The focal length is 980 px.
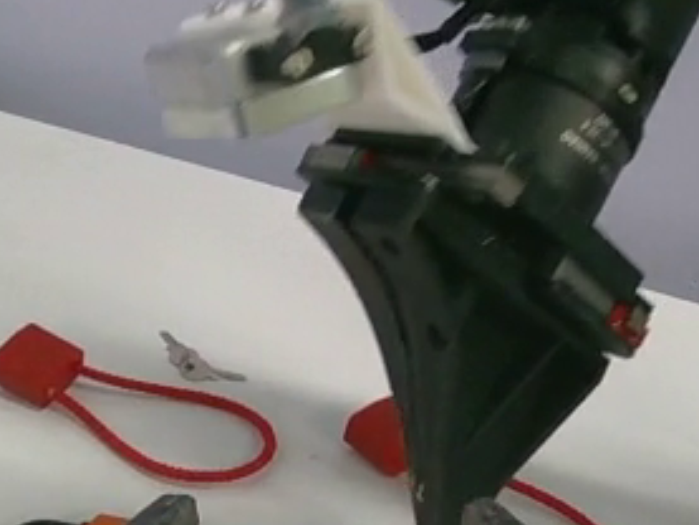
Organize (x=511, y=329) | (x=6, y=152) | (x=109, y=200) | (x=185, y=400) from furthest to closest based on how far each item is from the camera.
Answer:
(x=6, y=152)
(x=109, y=200)
(x=185, y=400)
(x=511, y=329)

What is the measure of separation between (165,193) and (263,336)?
0.583 feet

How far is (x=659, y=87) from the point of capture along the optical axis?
0.994 ft

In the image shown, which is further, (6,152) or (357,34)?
(6,152)

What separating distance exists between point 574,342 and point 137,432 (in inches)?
8.91

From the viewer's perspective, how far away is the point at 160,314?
0.54 meters

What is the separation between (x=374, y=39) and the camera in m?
0.24

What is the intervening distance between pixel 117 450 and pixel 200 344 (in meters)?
0.10

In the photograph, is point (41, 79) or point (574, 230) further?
point (41, 79)

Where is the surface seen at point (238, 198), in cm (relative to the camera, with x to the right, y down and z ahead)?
(-7.5, -4.2, 67.5)

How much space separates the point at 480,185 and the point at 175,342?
0.943 feet

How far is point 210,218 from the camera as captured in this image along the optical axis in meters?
0.64

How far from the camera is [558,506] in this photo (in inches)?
17.21

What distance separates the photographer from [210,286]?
1.865 ft

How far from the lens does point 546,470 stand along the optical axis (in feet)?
1.53

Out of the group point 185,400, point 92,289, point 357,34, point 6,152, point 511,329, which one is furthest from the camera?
point 6,152

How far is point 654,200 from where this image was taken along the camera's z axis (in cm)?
68.6

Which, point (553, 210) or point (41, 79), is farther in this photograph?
point (41, 79)

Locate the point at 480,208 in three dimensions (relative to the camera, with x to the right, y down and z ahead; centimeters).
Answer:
(3.5, -1.4, 26.7)

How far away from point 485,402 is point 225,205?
0.39m

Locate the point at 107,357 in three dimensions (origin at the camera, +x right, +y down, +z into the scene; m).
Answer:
(-0.122, 0.048, 0.493)

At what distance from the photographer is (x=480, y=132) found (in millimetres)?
288

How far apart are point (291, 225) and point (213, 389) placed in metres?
0.19
